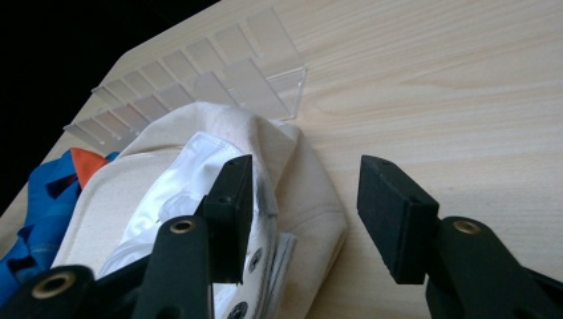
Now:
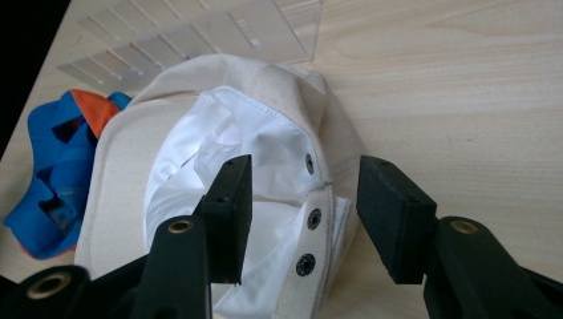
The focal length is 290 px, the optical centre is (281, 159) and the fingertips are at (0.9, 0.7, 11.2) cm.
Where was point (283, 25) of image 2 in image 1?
[266, 87]
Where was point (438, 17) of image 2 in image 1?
[411, 76]
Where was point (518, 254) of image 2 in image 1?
out of view
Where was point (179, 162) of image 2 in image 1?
[155, 217]
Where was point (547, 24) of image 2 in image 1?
[514, 76]
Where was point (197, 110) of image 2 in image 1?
[178, 163]
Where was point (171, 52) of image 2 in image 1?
[165, 112]
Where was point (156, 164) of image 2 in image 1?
[132, 219]
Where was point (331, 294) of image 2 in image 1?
out of view
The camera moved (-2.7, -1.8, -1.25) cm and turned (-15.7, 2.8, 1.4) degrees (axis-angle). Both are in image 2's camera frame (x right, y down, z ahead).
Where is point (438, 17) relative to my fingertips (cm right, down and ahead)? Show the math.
In image 1: (411, 76)
Lens distortion: small
Corrected for the turn = (411, 76) rotated by (15.7, -2.8, -1.4) degrees = (406, -20)
Parallax in y = -20 - 17 = -37 px
Pixels from centre = -20 - 159 = -179 px
Depth = (focal length × move down - pixels from centre × move ahead) / parallax = (290 × (-1.8) - (-179) × (-1.25)) / (-37) = (-522 - 223.75) / (-37) = -745.75 / (-37) = 20.2 cm
Right of the camera ≈ 11.1 cm
Down from the camera ≈ -10.0 cm
Offset = (right, down, depth) - fingertips = (11.1, -10.0, 20.2) - (0.9, 0.7, 11.2) = (10.2, -10.7, 9.0) cm
Between the fingers? no
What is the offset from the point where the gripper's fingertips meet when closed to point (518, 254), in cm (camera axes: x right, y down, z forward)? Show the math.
In image 1: out of view, so can't triangulate
Estimated depth ≈ 14.1 cm
Right of the camera ≈ 11.7 cm
Down from the camera ≈ 4.7 cm
Offset = (right, down, depth) - fingertips = (11.7, 4.7, 14.1) - (0.9, 0.7, 11.2) = (10.8, 4.0, 2.9) cm
Between the fingers? no
